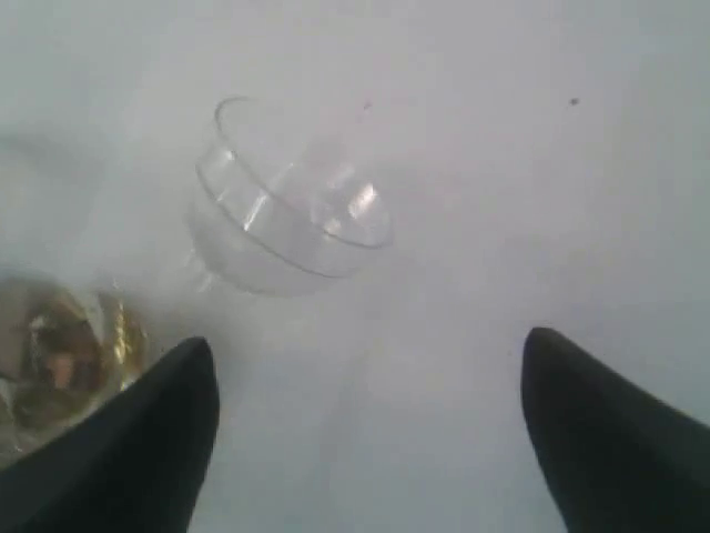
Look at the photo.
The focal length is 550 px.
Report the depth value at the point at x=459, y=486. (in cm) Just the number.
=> 23.0
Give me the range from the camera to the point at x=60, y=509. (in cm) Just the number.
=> 6.3
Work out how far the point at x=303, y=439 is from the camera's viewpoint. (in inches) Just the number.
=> 9.7
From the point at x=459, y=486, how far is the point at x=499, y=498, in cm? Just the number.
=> 1.6
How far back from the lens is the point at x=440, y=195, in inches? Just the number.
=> 10.5
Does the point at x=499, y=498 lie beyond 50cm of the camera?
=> no
